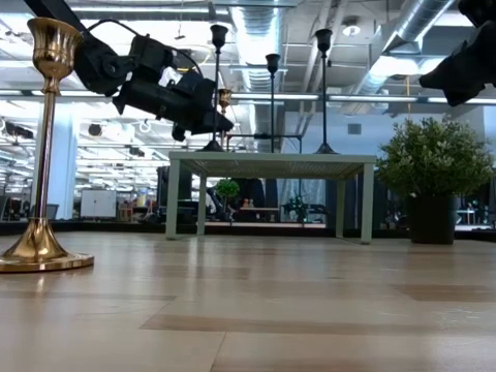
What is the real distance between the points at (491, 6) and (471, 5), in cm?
2.3
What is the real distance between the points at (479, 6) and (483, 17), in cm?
1.2
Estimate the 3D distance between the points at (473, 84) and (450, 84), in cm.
2.6
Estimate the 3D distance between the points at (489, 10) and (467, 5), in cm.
2.6
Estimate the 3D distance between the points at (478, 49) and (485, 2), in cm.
6.1
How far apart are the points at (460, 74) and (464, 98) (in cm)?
8.7
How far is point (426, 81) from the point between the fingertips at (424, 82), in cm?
0.4
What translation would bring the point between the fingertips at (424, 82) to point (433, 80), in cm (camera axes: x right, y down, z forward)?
0.7, 0.0, -0.6
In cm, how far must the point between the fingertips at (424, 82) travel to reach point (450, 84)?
2.5
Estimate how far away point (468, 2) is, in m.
0.379
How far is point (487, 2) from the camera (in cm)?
36.1
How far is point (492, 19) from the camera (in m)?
0.369
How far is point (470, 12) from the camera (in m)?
0.386
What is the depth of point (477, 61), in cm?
35.2
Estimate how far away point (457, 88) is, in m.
0.368
